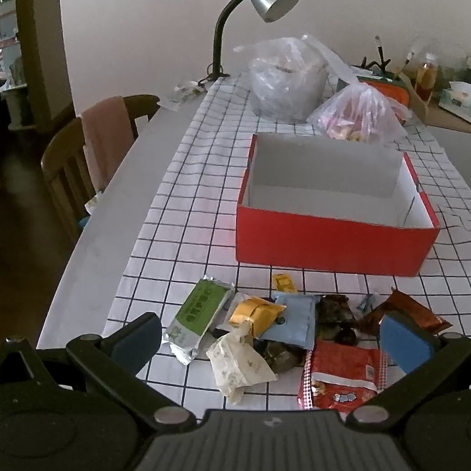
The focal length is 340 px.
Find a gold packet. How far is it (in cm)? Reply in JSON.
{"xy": [255, 315], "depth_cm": 37.7}
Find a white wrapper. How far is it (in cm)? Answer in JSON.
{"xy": [240, 366], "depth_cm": 33.8}
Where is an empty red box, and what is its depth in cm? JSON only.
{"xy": [335, 240], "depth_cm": 44.3}
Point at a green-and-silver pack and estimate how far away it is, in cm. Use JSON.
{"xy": [198, 317], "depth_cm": 39.9}
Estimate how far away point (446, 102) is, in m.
0.99
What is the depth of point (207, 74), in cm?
101.6
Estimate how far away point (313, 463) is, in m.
0.05
